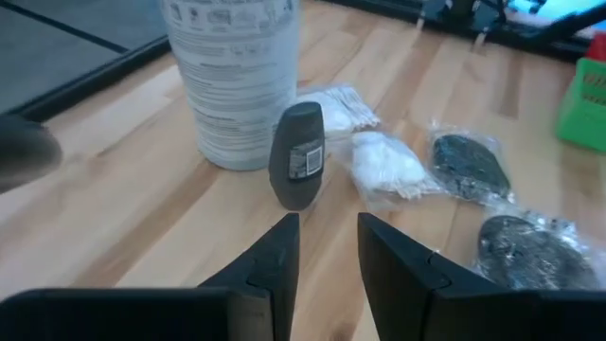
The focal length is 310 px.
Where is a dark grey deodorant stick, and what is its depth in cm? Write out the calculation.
Location: (297, 146)
Endpoints: (271, 156), (324, 156)
Apparent span = 324 - 271 = 53 px
True span: about 4.1 cm
Distance = focal length * true span / apparent span = 310 * 4.1 / 53 = 24.0 cm
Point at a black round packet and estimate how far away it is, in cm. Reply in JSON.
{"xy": [466, 167], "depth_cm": 33.1}
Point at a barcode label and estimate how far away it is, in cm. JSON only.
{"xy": [314, 155], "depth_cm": 23.5}
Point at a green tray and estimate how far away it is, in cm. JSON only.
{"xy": [581, 124], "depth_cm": 34.6}
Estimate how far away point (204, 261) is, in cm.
25.1
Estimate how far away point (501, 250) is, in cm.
24.1
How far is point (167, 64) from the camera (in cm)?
44.6
